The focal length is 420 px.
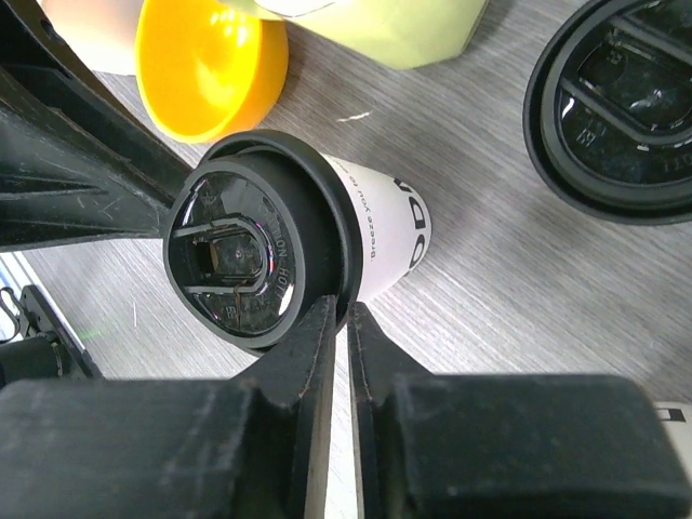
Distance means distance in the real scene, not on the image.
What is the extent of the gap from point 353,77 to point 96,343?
0.393 metres

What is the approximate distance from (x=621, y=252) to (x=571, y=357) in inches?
2.24

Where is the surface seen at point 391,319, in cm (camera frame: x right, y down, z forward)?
(2.7, 3.8, 26.3)

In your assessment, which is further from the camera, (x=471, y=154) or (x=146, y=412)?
(x=471, y=154)

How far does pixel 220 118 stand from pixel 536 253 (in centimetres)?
21.1

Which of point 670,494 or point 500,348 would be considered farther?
point 500,348

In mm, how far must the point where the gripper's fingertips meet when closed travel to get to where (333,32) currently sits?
105

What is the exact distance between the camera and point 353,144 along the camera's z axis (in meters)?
0.265

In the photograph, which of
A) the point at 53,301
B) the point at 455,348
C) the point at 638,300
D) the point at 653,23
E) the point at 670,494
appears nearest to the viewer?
the point at 670,494

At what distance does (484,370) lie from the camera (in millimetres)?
236

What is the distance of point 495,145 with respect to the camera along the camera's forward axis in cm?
22.1

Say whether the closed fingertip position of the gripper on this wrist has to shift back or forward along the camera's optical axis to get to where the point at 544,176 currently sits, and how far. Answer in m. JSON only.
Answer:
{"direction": "forward", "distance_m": 0.021}

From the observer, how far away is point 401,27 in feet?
0.540

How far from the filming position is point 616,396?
34mm

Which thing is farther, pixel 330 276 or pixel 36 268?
pixel 36 268

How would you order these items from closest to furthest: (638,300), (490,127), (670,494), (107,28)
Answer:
(670,494), (638,300), (490,127), (107,28)

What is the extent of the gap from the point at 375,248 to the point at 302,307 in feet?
0.129

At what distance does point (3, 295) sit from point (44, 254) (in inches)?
4.77

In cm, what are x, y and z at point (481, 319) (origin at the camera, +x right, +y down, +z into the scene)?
(7.4, 3.3, 23.4)

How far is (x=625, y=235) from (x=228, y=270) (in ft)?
0.585

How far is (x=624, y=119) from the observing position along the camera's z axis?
142 mm

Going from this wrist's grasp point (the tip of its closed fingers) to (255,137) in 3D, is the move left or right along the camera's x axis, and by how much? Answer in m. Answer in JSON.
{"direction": "left", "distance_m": 0.031}

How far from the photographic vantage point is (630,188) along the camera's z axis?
14.5cm

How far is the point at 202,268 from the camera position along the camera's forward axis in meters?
0.168

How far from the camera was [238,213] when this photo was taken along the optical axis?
0.153 m

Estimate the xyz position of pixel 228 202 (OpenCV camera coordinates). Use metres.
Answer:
(-0.044, -0.021, 0.155)

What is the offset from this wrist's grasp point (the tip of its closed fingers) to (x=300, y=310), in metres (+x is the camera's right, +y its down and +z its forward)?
(-0.013, -0.001, -0.010)
